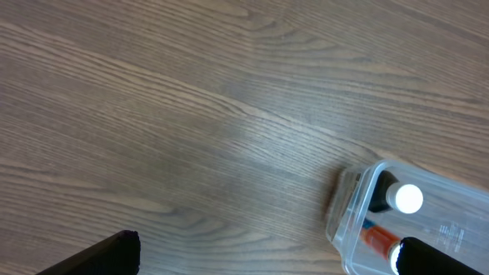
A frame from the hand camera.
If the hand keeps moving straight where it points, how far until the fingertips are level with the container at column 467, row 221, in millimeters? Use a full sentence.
The forward distance from the fingertips along the tool axis to the container at column 467, row 221 is 246 millimeters.

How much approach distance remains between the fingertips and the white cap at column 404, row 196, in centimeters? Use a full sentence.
Measured along the approach axis, the fingertips are short of the white cap at column 404, row 196 by 15.2 centimeters.

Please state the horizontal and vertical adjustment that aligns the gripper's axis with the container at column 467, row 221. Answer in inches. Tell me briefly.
It's 11.8 inches to the right and 7.9 inches down.

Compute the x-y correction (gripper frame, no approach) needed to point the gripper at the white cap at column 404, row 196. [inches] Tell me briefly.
It's 5.4 inches to the right and 3.4 inches down.

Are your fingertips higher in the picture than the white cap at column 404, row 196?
No.

